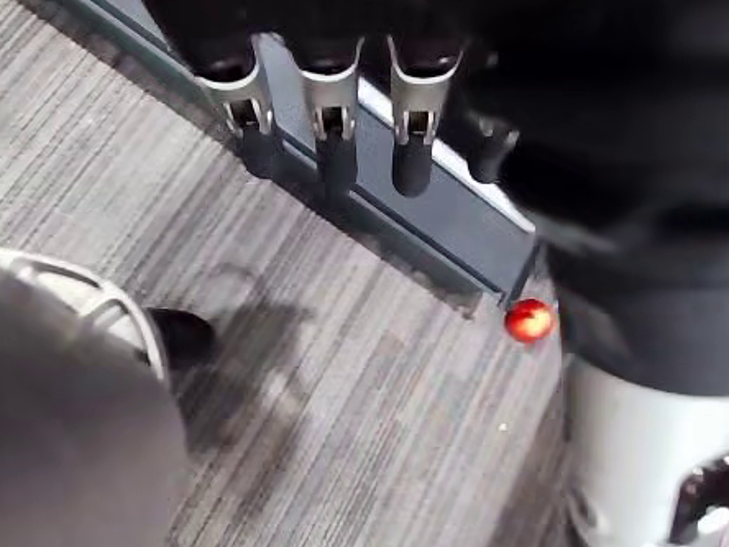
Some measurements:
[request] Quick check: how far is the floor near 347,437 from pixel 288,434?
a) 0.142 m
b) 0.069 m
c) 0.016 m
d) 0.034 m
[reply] b
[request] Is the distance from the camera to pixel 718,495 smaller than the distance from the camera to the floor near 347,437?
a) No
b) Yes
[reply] b
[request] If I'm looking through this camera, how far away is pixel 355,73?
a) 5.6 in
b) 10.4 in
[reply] a
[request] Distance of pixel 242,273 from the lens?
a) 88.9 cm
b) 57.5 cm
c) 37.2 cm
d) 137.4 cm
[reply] b
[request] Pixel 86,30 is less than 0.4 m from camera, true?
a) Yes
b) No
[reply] b
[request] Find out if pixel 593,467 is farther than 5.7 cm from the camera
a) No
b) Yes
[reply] b
